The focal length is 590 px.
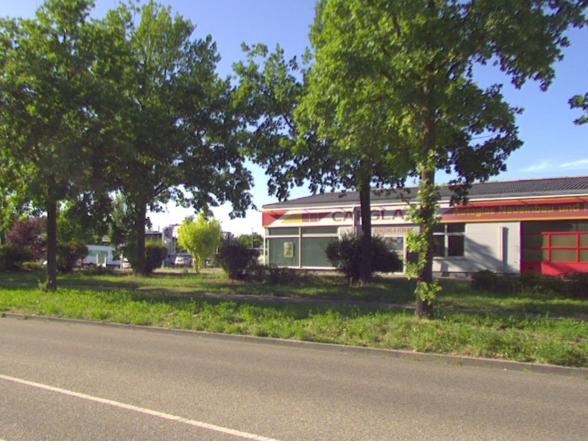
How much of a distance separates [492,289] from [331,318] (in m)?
10.1

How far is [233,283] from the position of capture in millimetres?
25719

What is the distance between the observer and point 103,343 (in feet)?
35.1

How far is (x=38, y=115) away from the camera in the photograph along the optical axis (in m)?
15.2

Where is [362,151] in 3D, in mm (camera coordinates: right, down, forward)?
(1698, -1719, 15762)

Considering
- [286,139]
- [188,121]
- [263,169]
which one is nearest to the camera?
[286,139]

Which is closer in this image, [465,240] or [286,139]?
[286,139]

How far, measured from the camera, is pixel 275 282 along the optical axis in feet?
80.8

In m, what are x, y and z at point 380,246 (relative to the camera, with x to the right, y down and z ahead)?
(3.12, 0.95, 22.79)

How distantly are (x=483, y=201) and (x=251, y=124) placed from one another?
12.2 m

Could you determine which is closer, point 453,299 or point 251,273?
point 453,299

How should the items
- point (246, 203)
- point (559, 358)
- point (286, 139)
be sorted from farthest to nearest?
point (246, 203) → point (286, 139) → point (559, 358)

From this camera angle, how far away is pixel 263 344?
11349 mm

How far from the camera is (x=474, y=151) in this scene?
66.8ft

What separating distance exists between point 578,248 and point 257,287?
15462 millimetres

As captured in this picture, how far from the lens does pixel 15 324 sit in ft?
45.6

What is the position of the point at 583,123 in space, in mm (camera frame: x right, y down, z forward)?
(8316, -2738, 19038)

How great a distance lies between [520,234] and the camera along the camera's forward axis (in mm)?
30426

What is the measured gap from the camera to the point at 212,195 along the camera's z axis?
28.4 meters

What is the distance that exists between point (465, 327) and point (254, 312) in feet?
15.7

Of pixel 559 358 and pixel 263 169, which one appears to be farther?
pixel 263 169

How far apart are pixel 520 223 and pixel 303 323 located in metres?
20.8

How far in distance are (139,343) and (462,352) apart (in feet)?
18.8
